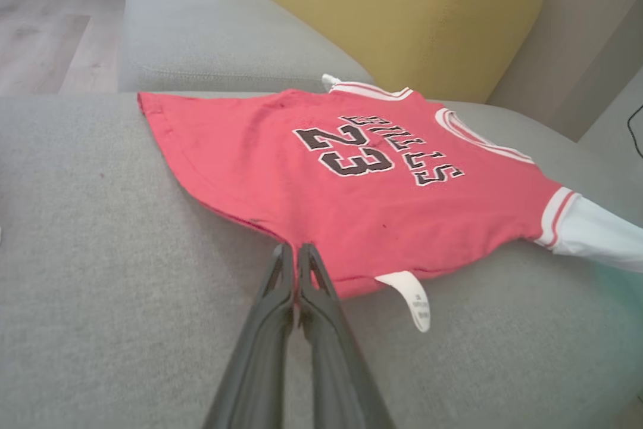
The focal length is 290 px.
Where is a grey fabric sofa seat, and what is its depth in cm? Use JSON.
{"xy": [203, 45], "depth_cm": 57.0}
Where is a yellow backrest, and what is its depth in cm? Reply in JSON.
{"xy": [436, 46], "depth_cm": 61.7}
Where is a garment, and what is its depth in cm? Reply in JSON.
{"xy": [351, 168], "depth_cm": 26.6}
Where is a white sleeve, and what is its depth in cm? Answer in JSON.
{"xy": [597, 237], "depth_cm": 23.9}
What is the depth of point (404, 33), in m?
0.648
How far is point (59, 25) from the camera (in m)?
1.452
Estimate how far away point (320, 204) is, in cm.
22.0
